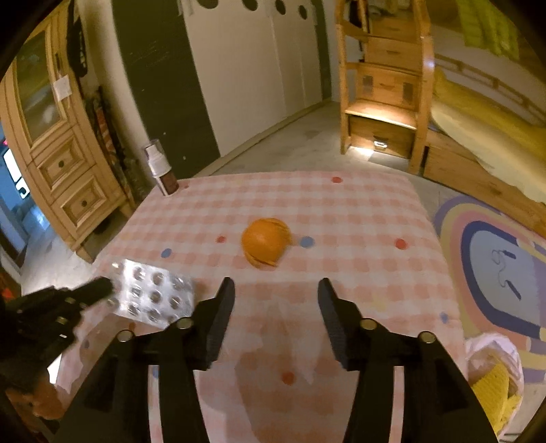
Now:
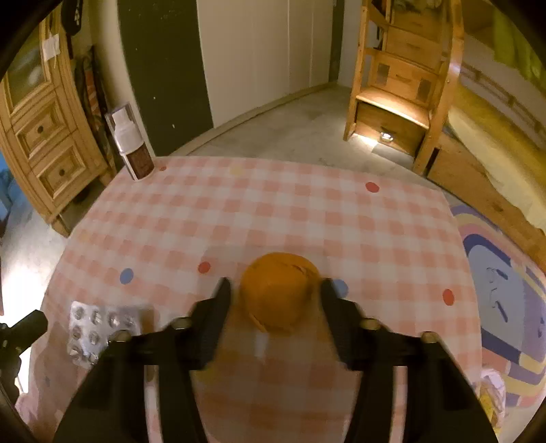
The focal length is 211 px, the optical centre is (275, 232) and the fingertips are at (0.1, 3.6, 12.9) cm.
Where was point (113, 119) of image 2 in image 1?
[146, 151]
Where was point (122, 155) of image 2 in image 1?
[155, 177]
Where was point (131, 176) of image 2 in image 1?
[162, 193]
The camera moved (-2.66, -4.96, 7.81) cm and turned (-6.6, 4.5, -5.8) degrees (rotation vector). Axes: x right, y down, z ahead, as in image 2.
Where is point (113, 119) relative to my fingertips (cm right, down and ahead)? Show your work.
In image 1: (146, 151)
Lens distortion: too large to triangulate
Depth ≈ 14.7 cm
Right of the camera ≈ -17.0 cm
Down from the camera ≈ -11.9 cm
Offset = (right, down, depth) - fingertips = (-17.0, -11.9, 14.7) - (0.1, 3.6, 12.9) = (-17.1, -15.5, 1.8) cm
Between the fingers? no
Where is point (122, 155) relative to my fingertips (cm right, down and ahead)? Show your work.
In image 1: (155, 177)
Lens distortion: too large to triangulate
Depth ≈ 17.7 cm
Right of the camera ≈ -17.1 cm
Down from the camera ≈ -8.5 cm
Offset = (right, down, depth) - fingertips = (-17.1, -8.5, 17.7) - (0.1, 3.6, 12.9) = (-17.2, -12.1, 4.8) cm
Between the fingers? no
